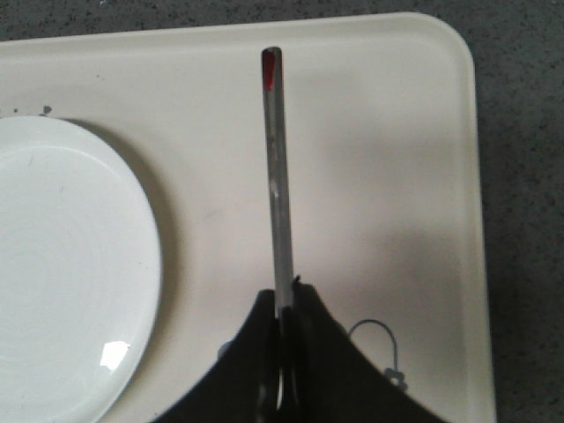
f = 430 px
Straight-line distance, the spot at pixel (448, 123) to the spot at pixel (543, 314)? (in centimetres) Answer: Roughly 10 cm.
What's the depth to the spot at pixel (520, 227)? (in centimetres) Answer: I'd estimate 21 cm.
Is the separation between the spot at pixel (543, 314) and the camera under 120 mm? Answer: no
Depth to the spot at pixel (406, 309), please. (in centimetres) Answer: It's 21 cm away.
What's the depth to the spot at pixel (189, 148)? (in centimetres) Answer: 25 cm or so.
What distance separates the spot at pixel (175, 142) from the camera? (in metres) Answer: Somewhere near 0.25 m.
